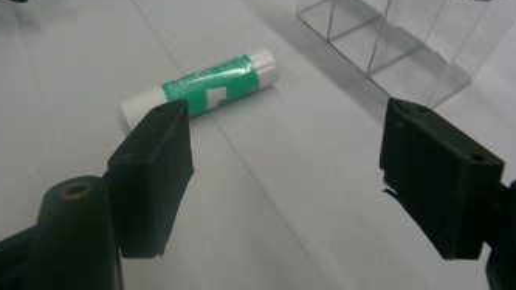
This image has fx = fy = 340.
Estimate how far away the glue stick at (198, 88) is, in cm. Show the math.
Physical span ≈ 2.3 cm
Endpoints: (193, 74), (207, 110)
Apparent span = sqrt((207 - 193)^2 + (110 - 74)^2) = 39 px
Distance = focal length * physical span / apparent span = 340 * 2.3 / 39 = 20.1 cm
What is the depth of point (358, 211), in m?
0.174
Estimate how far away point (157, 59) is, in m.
0.251
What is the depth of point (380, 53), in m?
0.206
